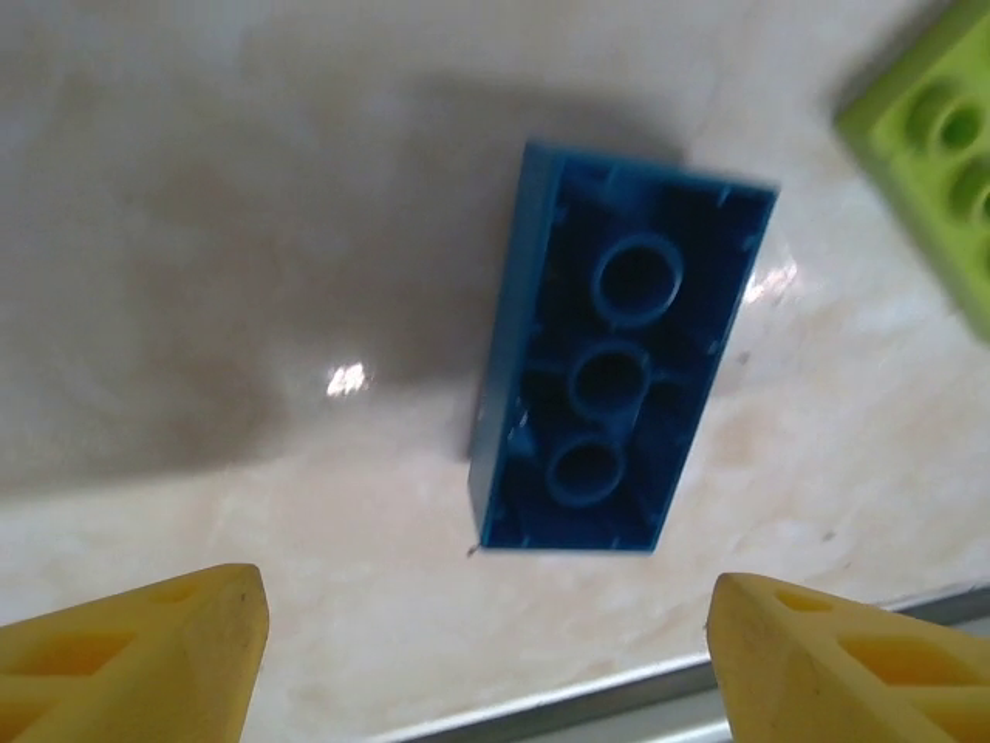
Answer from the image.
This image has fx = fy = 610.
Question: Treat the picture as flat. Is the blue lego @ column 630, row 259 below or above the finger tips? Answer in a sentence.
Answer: The blue lego @ column 630, row 259 appears above the finger tips in the picture.

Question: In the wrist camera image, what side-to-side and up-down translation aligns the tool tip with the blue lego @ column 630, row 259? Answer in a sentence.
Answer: You point straight at the blue lego @ column 630, row 259 after moving 0.020 m right and 0.049 m up.

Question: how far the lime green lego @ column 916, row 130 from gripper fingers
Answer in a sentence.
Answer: The gap between the jaw tips and the lime green lego @ column 916, row 130 is about 0.098 m.

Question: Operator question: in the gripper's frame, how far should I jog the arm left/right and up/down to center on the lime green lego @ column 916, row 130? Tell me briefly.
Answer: The gripper should go 0.065 m right and 0.065 m up.

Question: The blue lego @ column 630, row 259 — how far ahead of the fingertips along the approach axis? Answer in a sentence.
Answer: Only counting the approach direction, the blue lego @ column 630, row 259 is forward of the fingertip plane by 0.017 m.

